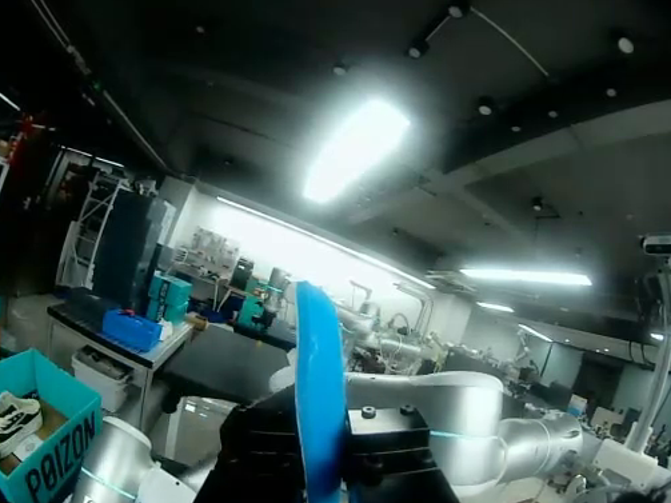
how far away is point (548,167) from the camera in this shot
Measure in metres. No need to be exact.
1.8 metres
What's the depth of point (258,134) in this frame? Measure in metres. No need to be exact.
3.4 metres
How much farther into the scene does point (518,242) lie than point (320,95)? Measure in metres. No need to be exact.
1.0 metres
